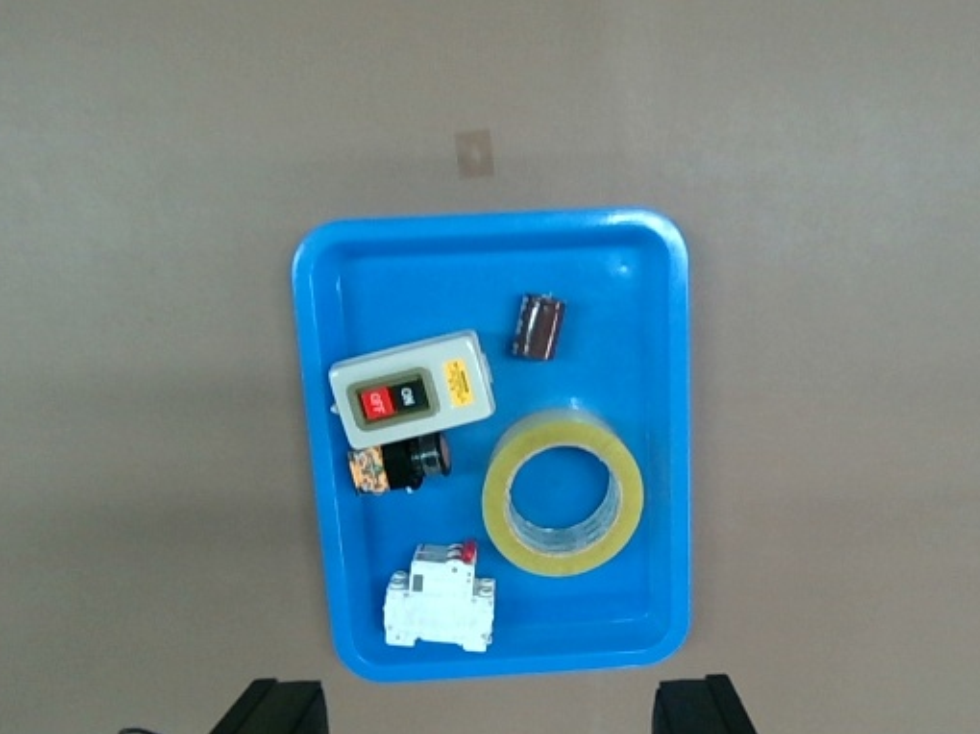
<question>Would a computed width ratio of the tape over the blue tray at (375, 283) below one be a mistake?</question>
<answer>no</answer>
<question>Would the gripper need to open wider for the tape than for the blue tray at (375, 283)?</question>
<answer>no</answer>
